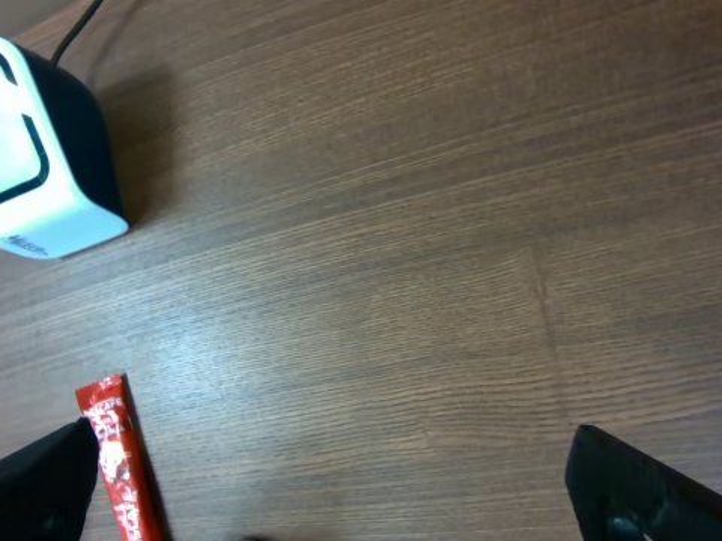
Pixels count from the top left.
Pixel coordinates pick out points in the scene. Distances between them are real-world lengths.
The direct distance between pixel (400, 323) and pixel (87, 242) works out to 0.23 m.
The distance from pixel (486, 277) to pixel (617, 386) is 0.09 m.
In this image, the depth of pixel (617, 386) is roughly 0.26 m.
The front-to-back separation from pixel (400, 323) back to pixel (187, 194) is 0.04 m.
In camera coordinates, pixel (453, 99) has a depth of 0.29 m.
